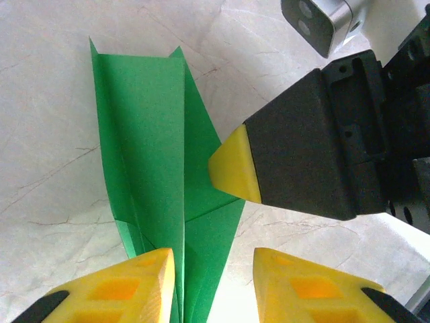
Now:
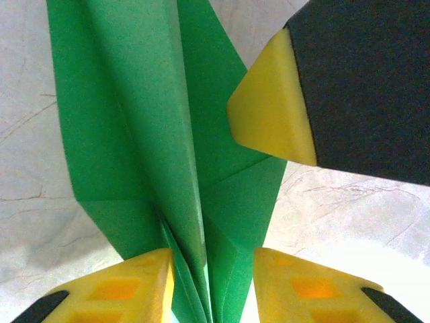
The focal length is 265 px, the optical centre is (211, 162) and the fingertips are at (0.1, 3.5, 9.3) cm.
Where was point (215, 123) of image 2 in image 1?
[198, 176]
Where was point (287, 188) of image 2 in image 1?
[251, 222]
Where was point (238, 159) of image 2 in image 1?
[212, 202]
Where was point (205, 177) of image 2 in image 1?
[187, 214]
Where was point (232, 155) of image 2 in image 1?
[209, 198]
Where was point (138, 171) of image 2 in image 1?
[141, 205]
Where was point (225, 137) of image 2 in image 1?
[205, 185]
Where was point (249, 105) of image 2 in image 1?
[222, 163]
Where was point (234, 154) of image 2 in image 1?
[210, 198]
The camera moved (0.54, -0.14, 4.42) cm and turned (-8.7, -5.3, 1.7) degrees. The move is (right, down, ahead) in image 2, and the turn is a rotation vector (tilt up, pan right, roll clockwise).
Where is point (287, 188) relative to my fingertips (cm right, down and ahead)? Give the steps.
Match in image 1: (251, 222)
Lens distortion: small
Without the rotation = (251, 222) rotated by (8.7, 5.3, -1.7) degrees = (277, 180)
Disparity in x = 277 − 287 = -10 px
Pixels from centre = 277 − 211 = 66 px
Depth = (focal length × move right − pixels from centre × move ahead) ÷ disparity = (265 × 0.54 − 66 × 4.42) ÷ (-10) = (143.1 − 291.72) ÷ (-10) = -148.62 ÷ (-10) = 14.9 cm
Right of the camera = (x − centre x) × depth ÷ focal length = (287 − 211) × 14.9 ÷ 265 = 4.3 cm
Down from the camera = (y − centre y) × depth ÷ focal length = (188 − 162) × 14.9 ÷ 265 = 1.5 cm
Offset = (right, down, depth) − fingertips = (4.3, 1.5, 14.9) − (0.1, 3.5, 9.3) = (4.2, -2.0, 5.6) cm
Would closing now pinch that exact spot? no
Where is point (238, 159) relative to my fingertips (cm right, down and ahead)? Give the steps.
Match in image 1: (212, 202)
Lens distortion: small
Without the rotation = (212, 202) rotated by (8.7, 5.3, -1.7) degrees = (237, 161)
Disparity in y = 161 − 159 = 2 px, too small to triangulate
Estimated depth ≈ 12.6 cm
Right of the camera = (x − centre x) × depth ÷ focal length = (238 − 211) × 12.6 ÷ 265 = 1.3 cm
Down from the camera = (y − centre y) × depth ÷ focal length = (159 − 162) × 12.6 ÷ 265 = -0.1 cm
Offset = (right, down, depth) − fingertips = (1.3, -0.1, 12.6) − (0.1, 3.5, 9.3) = (1.2, -3.6, 3.3) cm
Would closing now pinch that exact spot? no
